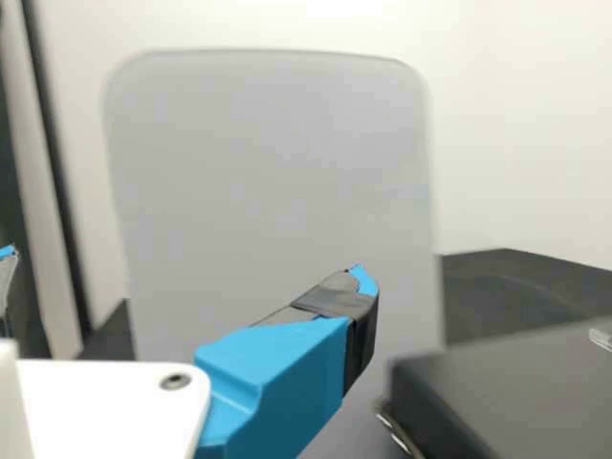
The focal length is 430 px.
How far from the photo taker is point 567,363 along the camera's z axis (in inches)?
13.11

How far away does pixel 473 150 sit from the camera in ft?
4.294

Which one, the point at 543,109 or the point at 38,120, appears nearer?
the point at 543,109

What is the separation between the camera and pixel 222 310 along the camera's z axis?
33.8cm

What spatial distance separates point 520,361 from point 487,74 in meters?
1.175

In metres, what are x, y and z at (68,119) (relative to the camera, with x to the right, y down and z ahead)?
(-0.830, -0.395, 1.527)

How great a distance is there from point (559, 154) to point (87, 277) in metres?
1.618

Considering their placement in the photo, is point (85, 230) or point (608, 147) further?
point (85, 230)

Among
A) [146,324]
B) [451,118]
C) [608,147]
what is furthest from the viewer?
[451,118]

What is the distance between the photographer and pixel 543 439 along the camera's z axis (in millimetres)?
252

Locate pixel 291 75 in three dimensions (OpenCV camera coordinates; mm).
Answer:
(-10, -125, 344)

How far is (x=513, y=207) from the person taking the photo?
127.6cm

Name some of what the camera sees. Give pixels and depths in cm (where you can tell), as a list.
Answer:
- white box [267,190]: 34.4 cm
- small clear glint [602,335]

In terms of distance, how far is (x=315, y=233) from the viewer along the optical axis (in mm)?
362

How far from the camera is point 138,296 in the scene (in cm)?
31.7

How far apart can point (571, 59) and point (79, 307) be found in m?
1.788

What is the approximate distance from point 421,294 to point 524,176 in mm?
1000

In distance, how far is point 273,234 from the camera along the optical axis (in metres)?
0.349
